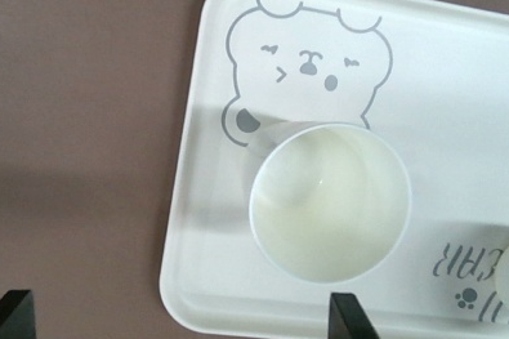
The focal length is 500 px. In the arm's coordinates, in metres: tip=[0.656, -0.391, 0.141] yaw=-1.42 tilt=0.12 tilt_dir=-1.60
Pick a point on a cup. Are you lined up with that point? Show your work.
Cup: pixel (330, 192)
Spot straight below the gripper: (169, 211)
Gap right in the picture ≈ 0.097 m
Gap up in the picture ≈ 0.007 m
Picture right, in the arm's axes = (cos(yaw), sin(yaw)) = (cos(-1.42), sin(-1.42)) = (0.150, -0.989)
Picture up, in the arm's axes = (-sin(yaw), cos(yaw)) = (0.989, 0.150)
Move = gap right × picture right + gap up × picture up = 0.097 × (0.150, -0.989) + 0.007 × (0.989, 0.150) = (0.021, -0.095) m
New position = tip + move = (0.656, -0.391) + (0.021, -0.095) = (0.677, -0.486) m
Length of the move = √(0.021² + (-0.095)²) = 0.097 m
Lined up (within 0.02 m)? 0.097 ≥ 0.02, so no
